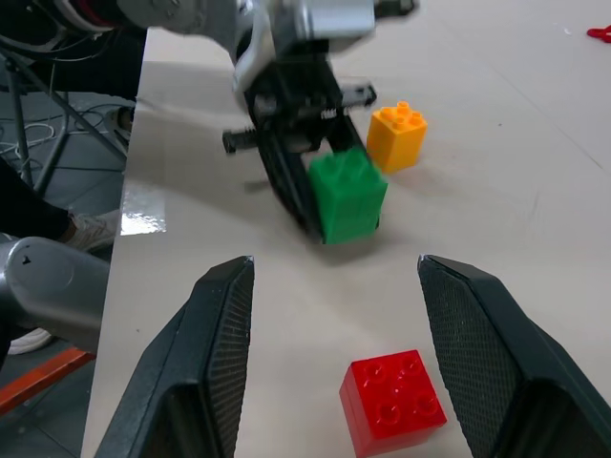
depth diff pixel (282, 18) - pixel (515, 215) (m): -0.09
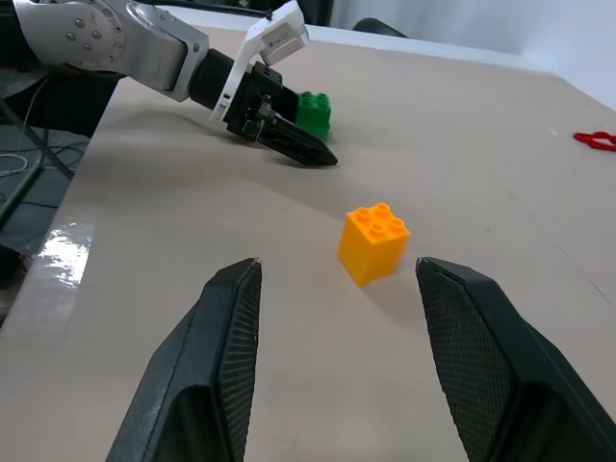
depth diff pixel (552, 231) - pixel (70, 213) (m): 0.07
